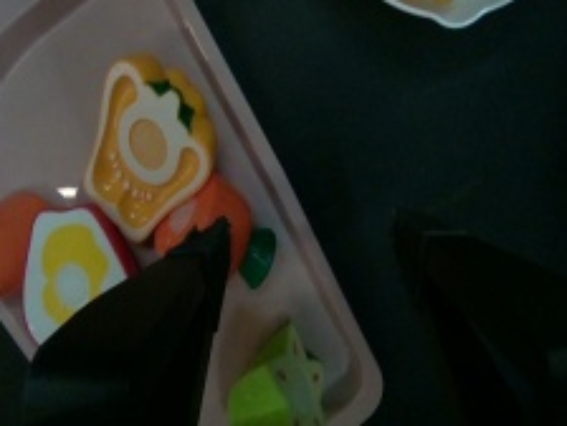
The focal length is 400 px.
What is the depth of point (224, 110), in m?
0.17
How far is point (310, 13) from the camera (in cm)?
17.2
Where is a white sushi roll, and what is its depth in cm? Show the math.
Location: (69, 272)
Endpoints: (24, 292), (108, 227)
Span in pixels = √((108 − 24)² + (292 − 227)²) = 106 px
Physical span ≈ 4.5 cm
Distance from the camera = focal length × physical span ÷ span in pixels = 400 × 4.5 ÷ 106 = 17.0 cm
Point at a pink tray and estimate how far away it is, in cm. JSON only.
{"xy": [236, 128], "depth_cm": 17.7}
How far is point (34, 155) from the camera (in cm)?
18.1
